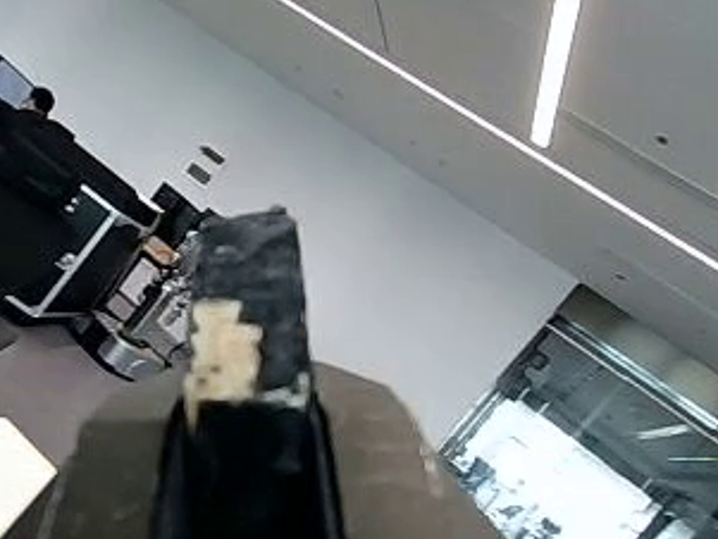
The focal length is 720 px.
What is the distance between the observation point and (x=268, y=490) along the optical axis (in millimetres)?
74

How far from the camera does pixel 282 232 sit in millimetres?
88

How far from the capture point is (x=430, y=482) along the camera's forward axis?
0.068 meters

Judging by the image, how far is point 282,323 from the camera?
0.077m

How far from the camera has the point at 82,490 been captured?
65mm

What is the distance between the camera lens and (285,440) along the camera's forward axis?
0.072m

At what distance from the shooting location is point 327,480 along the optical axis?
2.65 inches

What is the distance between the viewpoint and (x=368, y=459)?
2.75 inches
